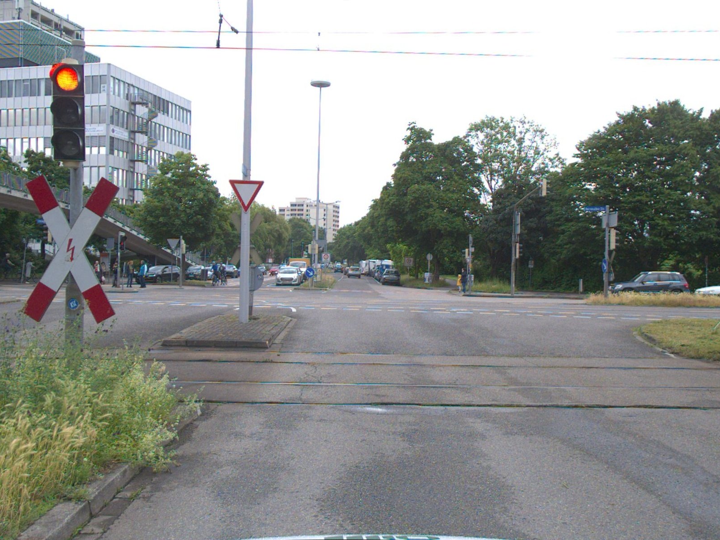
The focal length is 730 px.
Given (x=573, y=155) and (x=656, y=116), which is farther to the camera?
(x=573, y=155)

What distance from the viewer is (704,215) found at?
58.2 m

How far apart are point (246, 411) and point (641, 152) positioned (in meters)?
51.2

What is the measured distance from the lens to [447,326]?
17370 millimetres

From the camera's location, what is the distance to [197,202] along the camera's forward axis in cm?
4996

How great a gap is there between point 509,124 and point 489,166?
13.6ft

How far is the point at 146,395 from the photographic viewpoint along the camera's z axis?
20.4ft

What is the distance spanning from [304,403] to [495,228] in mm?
54839

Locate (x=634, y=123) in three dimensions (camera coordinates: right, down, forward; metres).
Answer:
(21.61, -11.02, 57.64)

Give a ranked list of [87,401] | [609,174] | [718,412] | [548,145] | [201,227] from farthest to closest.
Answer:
[548,145]
[609,174]
[201,227]
[718,412]
[87,401]

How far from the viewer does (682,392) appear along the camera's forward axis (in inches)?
377

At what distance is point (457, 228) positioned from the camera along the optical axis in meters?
64.3

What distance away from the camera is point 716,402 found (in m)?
8.96

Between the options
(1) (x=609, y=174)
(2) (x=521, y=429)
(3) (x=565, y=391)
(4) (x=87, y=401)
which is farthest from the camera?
(1) (x=609, y=174)

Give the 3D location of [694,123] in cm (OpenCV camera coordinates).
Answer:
(2440, -1017, 5359)

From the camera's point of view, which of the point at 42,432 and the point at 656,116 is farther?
the point at 656,116

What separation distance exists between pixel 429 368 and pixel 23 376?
7171mm

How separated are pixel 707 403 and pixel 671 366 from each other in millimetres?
3647

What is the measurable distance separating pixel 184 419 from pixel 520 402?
13.0ft

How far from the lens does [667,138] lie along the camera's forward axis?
54.2 metres

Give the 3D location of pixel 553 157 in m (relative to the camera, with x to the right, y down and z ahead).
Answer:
(17.31, -9.61, 65.29)

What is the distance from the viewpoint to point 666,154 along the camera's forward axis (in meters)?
53.0
